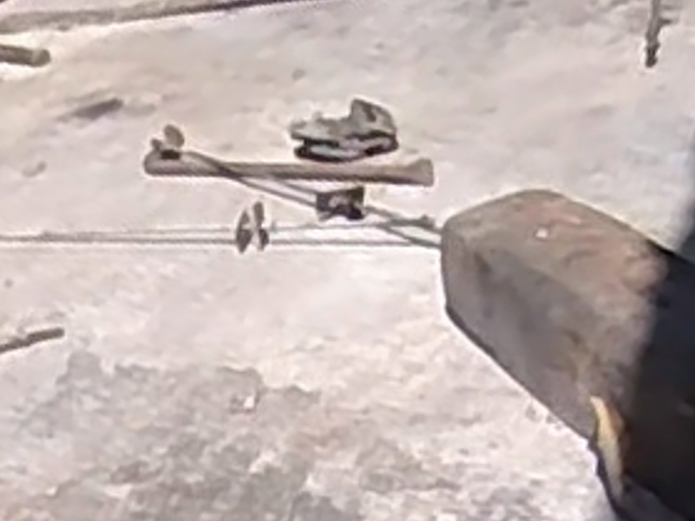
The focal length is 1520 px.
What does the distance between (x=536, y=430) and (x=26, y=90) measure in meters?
1.225

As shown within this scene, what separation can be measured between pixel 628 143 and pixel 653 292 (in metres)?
0.601

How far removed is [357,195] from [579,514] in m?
0.637

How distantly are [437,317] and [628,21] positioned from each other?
2.972 feet

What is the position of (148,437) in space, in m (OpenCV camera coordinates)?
(-0.171, 0.152, 1.298)

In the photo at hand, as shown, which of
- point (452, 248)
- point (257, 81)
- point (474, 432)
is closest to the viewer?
point (474, 432)

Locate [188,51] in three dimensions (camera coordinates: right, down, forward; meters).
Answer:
(-0.239, -0.313, 2.293)

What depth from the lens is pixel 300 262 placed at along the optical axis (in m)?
1.578

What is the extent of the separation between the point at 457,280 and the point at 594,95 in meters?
0.663

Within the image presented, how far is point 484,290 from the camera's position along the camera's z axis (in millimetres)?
1323

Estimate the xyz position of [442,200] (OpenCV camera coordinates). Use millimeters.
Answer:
(103, -65, 1651)

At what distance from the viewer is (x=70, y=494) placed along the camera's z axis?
1230 mm

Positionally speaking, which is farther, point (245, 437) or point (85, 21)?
point (85, 21)

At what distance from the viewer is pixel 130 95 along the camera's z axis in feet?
7.006

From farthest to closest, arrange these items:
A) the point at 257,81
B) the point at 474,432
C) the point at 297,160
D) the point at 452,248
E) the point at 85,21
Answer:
1. the point at 85,21
2. the point at 257,81
3. the point at 297,160
4. the point at 452,248
5. the point at 474,432

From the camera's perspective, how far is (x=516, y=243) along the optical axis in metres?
1.293

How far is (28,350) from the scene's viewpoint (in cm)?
147.0

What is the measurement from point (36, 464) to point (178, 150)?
701 mm

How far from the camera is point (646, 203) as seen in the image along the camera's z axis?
159.4 centimetres

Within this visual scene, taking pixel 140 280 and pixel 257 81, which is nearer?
pixel 140 280

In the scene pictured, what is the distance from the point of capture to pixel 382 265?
154.3 cm

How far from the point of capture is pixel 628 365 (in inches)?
43.56
